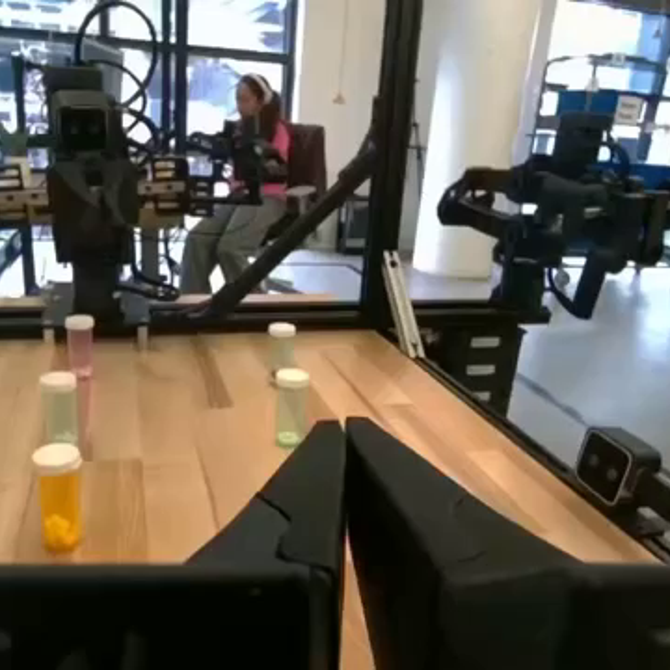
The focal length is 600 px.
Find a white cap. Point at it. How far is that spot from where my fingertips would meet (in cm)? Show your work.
Where the fingertips would meet: pixel (341, 446), depth: about 11.0 cm
White cap: pixel (58, 456), depth: about 35.0 cm
Forward = object depth - fingertip depth = 35.0 - 11.0 = 24.0 cm
Right of the fingertips: about -14.2 cm
Down from the fingertips: about 4.8 cm
Distance = sqrt(forward^2 + right^2 + down^2) = sqrt(24.0^2 + (-14.2)^2 + 4.8^2) = 28.3 cm
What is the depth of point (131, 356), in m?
0.68
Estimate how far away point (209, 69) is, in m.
4.28
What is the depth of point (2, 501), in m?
0.41
